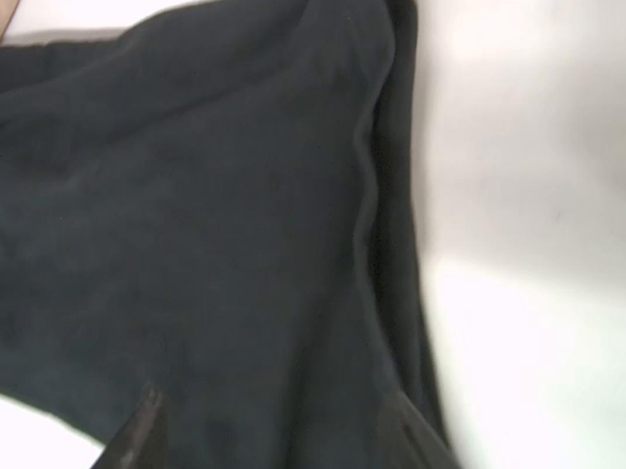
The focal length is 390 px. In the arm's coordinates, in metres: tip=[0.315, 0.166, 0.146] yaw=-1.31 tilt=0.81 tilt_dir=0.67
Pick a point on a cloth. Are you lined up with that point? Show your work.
Cloth: pixel (271, 395)
Going straight down, the gripper lands at: (361, 348)
Gap right in the image ≈ -0.048 m
Gap up in the image ≈ -0.024 m
Image right, in the arm's axes = (cos(yaw), sin(yaw)) = (cos(-1.31), sin(-1.31)) = (0.258, -0.966)
Image up, in the arm's axes = (-sin(yaw), cos(yaw)) = (0.966, 0.258)
Move = gap right × image right + gap up × image up = -0.048 × (0.258, -0.966) + (-0.024) × (0.966, 0.258) = (-0.036, 0.040) m
Target = tip + move = (0.315, 0.166) + (-0.036, 0.040) = (0.279, 0.206) m
Length of the move = √((-0.036)² + 0.040²) = 0.054 m
Lined up (within 0.02 m)? 0.054 ≥ 0.02, so no
